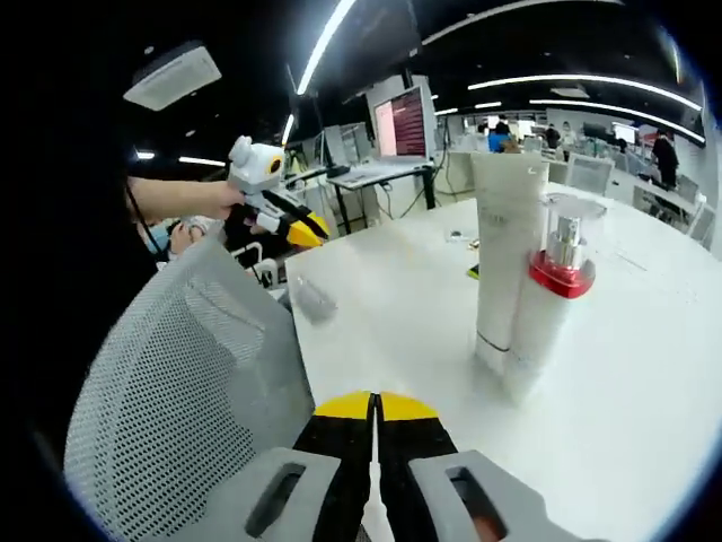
I'm trying to figure out if point 382,115 or the white pump bottle seen at 545,311 is closer to the camera. Which? Format: JSON
=> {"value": "white pump bottle seen at 545,311"}
Which object has the greater depth, point 500,300 or point 446,88? Format: JSON
=> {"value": "point 446,88"}
Depth to point 508,323, please. [centimeters] Format: JSON
=> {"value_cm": 16.3}
Relative to the camera, is point 504,180 farther off than point 393,102? Format: JSON
=> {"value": false}
How far off is point 179,370 from whoever took this picture (centimeters)? Format: JSON
=> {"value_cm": 14.1}
In the actual world, the white pump bottle seen at 545,311 is how far from point 446,88 (centimeters)? Format: JSON
=> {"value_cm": 587.3}
